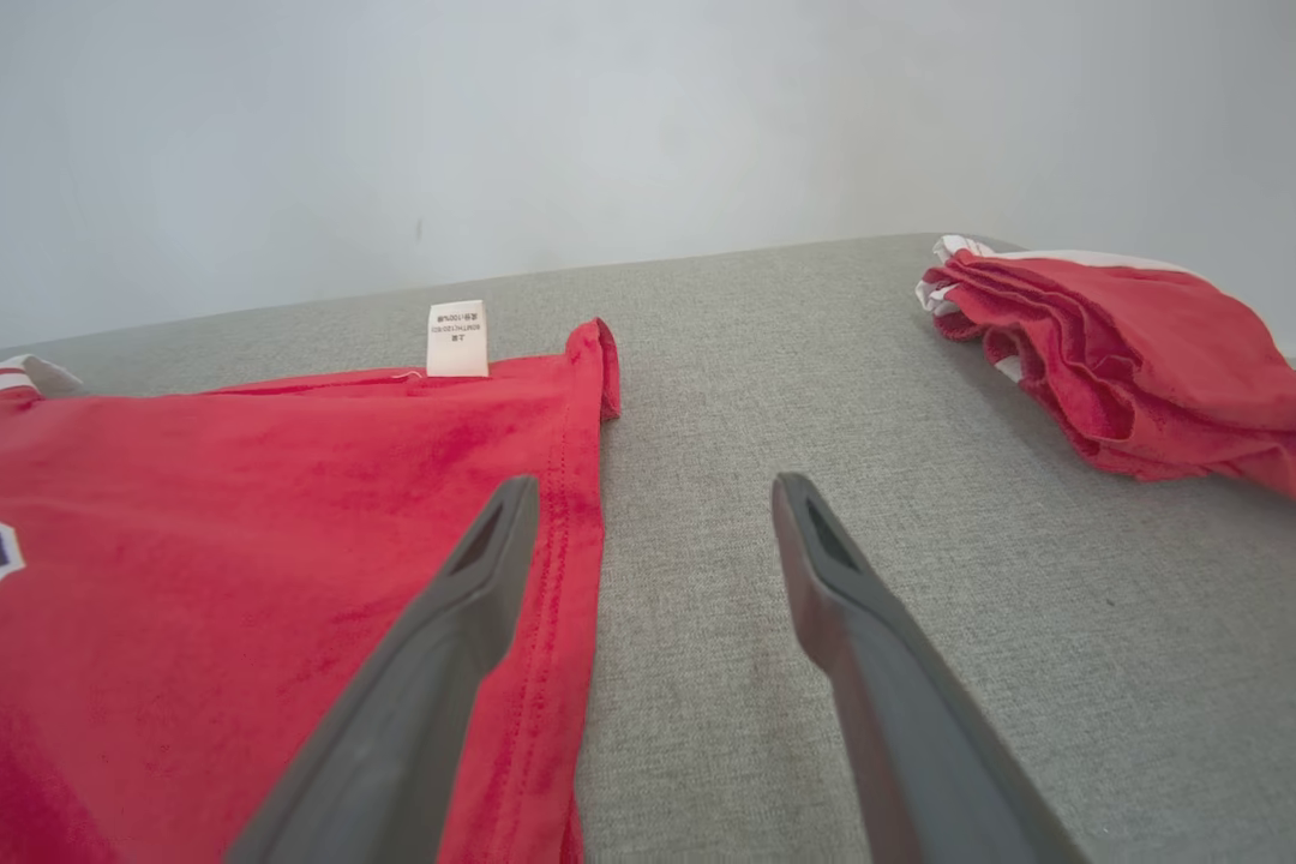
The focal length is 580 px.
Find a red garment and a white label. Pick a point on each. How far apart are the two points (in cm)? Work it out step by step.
Red garment: at (228, 523), depth ≈ 19.7 cm
White label: at (459, 319), depth ≈ 25.1 cm
Offset across the image ≈ 10.4 cm
Depth offset = 25.1 − 19.7 = 5.4 cm
Distance = √(offset across the image² + depth offset²) = √(10.4² + 5.4²) = 11.7 cm
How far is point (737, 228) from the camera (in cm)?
57.7
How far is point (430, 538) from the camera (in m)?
0.195
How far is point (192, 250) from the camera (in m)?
0.524
